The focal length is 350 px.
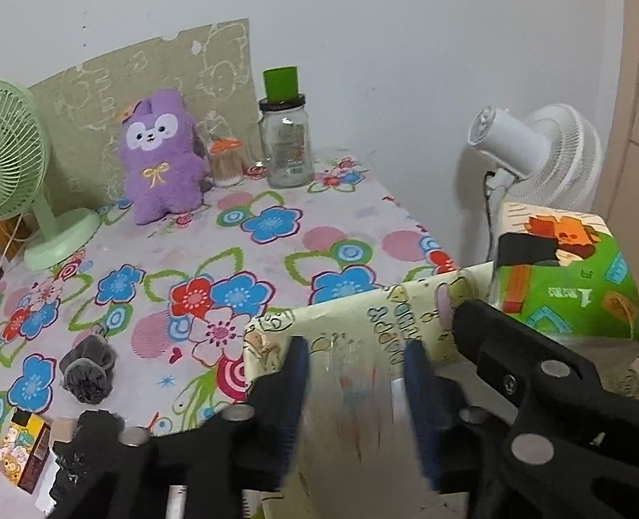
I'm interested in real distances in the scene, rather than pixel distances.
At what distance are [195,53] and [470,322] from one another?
2.039 feet

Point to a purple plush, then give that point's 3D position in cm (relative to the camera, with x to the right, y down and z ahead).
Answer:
[157,155], at (-25.3, -15.8, 48.6)

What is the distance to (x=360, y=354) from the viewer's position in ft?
0.70

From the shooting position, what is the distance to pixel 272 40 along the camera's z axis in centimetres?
53.3

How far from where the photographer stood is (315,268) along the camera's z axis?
38.2 cm

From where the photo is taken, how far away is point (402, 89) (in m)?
0.64

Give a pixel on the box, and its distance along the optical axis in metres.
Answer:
(349, 314), 0.197 metres

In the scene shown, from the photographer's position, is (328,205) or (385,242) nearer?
(385,242)

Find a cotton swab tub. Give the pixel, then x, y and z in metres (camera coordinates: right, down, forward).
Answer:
(227, 160), at (-0.157, -0.164, 0.558)

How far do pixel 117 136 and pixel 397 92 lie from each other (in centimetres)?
55.5

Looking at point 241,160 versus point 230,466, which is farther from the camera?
point 241,160

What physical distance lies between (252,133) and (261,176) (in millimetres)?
98

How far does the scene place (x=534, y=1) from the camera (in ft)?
1.79

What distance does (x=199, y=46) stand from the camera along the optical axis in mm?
507

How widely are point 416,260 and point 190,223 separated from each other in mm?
327

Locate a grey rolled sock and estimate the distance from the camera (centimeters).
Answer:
(86, 368), 24.7 centimeters

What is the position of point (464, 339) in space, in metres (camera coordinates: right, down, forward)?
(0.043, 0.024, 0.098)

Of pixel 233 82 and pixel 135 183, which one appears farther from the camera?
pixel 233 82

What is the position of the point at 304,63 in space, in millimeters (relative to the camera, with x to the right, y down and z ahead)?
(-35, -358, 572)

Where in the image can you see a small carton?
[26,452]

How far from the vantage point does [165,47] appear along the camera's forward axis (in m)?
0.49

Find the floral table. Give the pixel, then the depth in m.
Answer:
(264, 257), 0.409 m

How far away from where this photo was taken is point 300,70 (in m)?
0.58
